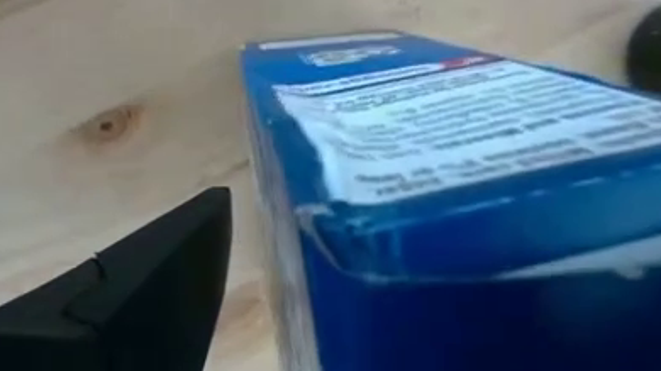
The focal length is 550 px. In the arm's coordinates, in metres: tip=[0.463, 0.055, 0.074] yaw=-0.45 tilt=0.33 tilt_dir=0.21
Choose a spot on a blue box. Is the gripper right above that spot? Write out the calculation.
Blue box: pixel (536, 222)
Going straight down, the gripper lands at: (313, 158)
Gap right in the picture: about -0.008 m, after correcting for the viewing angle (in raw pixels, the point is right of the landing spot)
Gap up in the picture: about 0.019 m, after correcting for the viewing angle (in raw pixels, the point is below the landing spot)
Picture right, in the arm's axes = (cos(yaw), sin(yaw)) = (cos(-0.45), sin(-0.45)) = (0.900, -0.435)
Picture up, in the arm's axes = (-sin(yaw), cos(yaw)) = (0.435, 0.900)
Move = gap right * picture right + gap up * picture up = -0.008 * (0.900, -0.435) + 0.019 * (0.435, 0.900) = (0.001, 0.021) m
Target = tip + move = (0.463, 0.055) + (0.001, 0.021) = (0.464, 0.076) m
Length of the move = sqrt(0.001^2 + 0.021^2) = 0.021 m
Lined up (within 0.02 m)? 0.021 >= 0.02, so no
